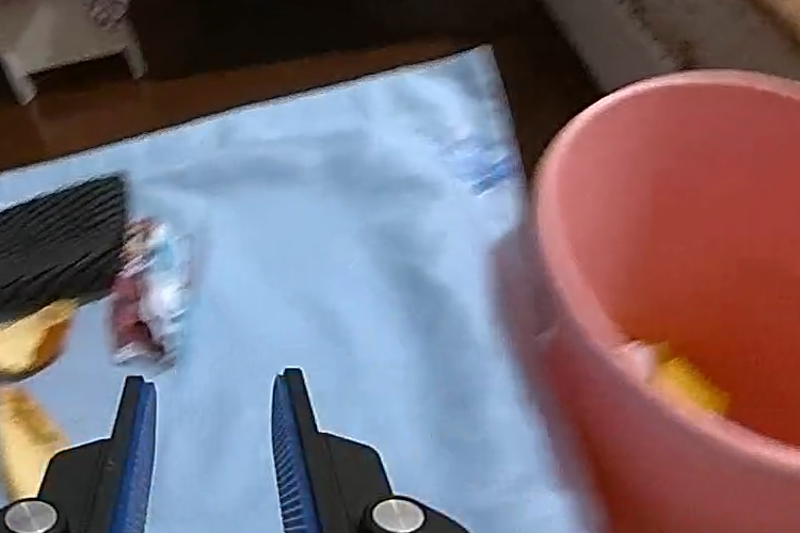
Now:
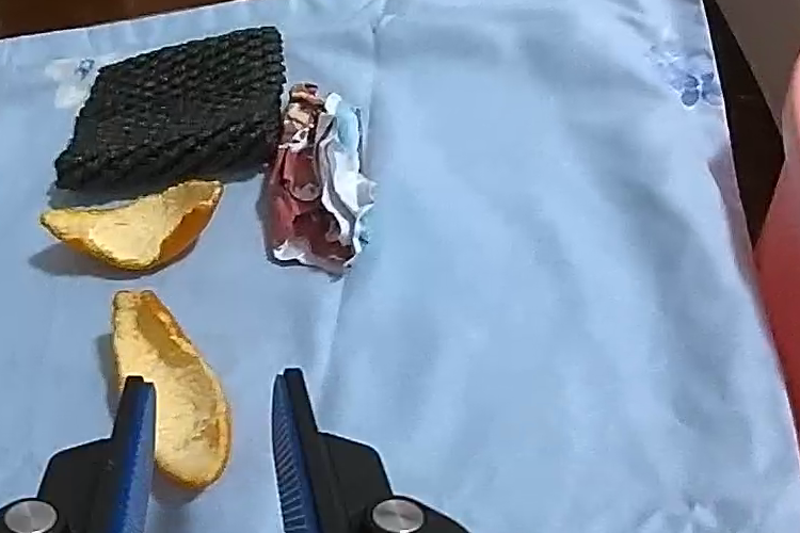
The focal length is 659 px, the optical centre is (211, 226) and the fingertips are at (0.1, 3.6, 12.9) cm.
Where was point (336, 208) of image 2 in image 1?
[150, 318]
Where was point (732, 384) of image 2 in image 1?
[482, 416]
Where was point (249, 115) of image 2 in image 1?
[99, 247]
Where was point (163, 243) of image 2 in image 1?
[34, 353]
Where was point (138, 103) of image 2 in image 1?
[18, 243]
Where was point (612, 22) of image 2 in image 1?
[404, 134]
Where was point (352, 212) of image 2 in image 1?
[161, 320]
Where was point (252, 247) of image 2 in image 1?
[100, 352]
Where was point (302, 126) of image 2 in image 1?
[137, 253]
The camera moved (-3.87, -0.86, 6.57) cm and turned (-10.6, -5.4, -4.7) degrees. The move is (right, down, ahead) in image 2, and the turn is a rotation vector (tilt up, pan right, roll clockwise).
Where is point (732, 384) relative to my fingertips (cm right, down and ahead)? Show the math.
Same point in image 1: (482, 416)
Lens distortion: too large to triangulate
Estimated depth ≈ 13.9 cm
Right of the camera ≈ 14.8 cm
Down from the camera ≈ 4.5 cm
From the fingertips = (right, down, depth) - fingertips = (14.8, 4.5, 13.9) - (0.1, 3.6, 12.9) = (14.7, 0.9, 1.0) cm
Between the fingers? no
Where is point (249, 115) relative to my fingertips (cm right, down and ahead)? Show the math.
Same point in image 1: (99, 247)
Lens distortion: small
Corrected for the turn = (99, 247) rotated by (10.6, 5.4, 4.7) degrees = (165, 118)
Shift in x = 165 - 249 = -84 px
Pixels from centre = 165 - 211 = -46 px
Depth = (focal length · move right - pixels from centre · move ahead) / shift = (659 · (-3.87) - (-46) · 6.57) / (-84) = (-2550.33 - (-302.22)) / (-84) = -2248.11 / (-84) = 26.8 cm
Right of the camera = (x - centre x) · depth / focal length = (249 - 211) · 26.8 / 659 = 1.5 cm
Down from the camera = (y - centre y) · depth / focal length = (115 - 226) · 26.8 / 659 = -4.5 cm
From the fingertips = (right, down, depth) - fingertips = (1.5, -4.5, 26.8) - (0.1, 3.6, 12.9) = (1.4, -8.1, 13.9) cm
Between the fingers? no
